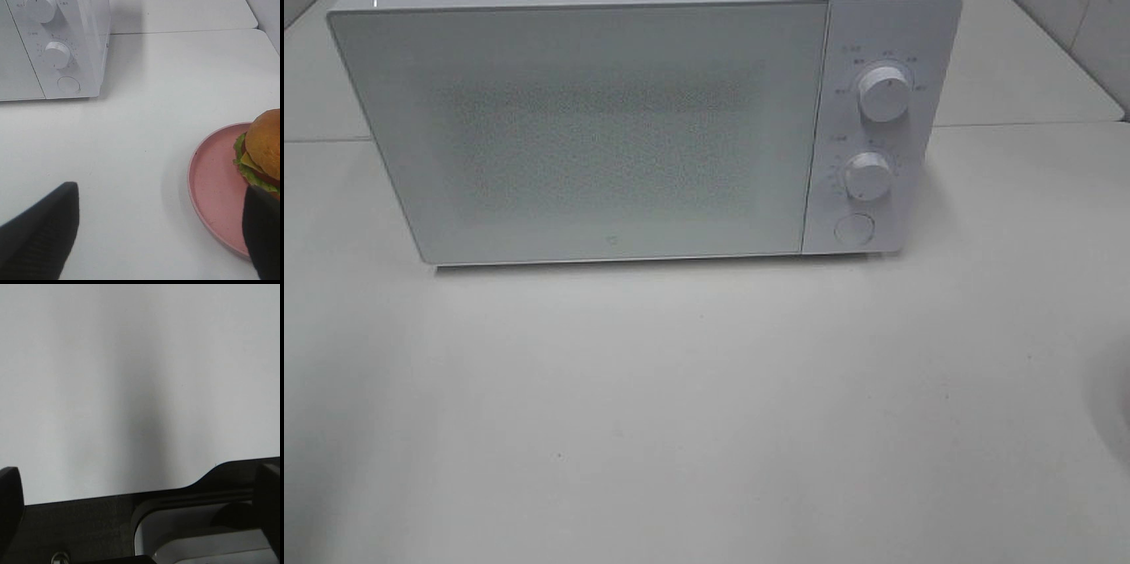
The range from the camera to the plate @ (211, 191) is 40 cm.
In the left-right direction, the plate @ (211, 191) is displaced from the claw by 7 cm to the right.
